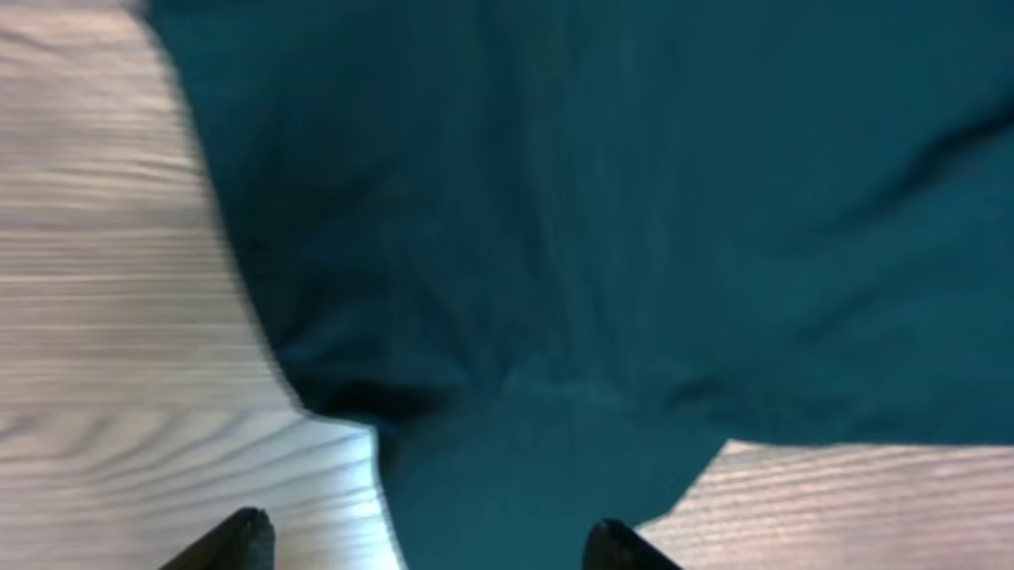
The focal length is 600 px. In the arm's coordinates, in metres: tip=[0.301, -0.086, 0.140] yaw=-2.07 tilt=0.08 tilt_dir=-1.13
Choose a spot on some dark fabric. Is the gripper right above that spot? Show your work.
Dark fabric: at (620, 221)
Spot straight below the gripper: (413, 266)
Gap right in the picture ~ 0.082 m
Gap up in the picture ~ 0.019 m
Picture right, in the arm's axes = (cos(yaw), sin(yaw)) = (cos(-2.07), sin(-2.07)) = (-0.479, -0.878)
Picture up, in the arm's axes = (-sin(yaw), cos(yaw)) = (0.878, -0.479)
Move = gap right * picture right + gap up * picture up = 0.082 * (-0.479, -0.878) + 0.019 * (0.878, -0.479) = (-0.023, -0.081) m
Target = tip + move = (0.301, -0.086) + (-0.023, -0.081) = (0.278, -0.167) m
Distance to move = sqrt((-0.023)**2 + (-0.081)**2) = 0.084 m
Lined up (within 0.02 m)? 0.084 >= 0.02, so no
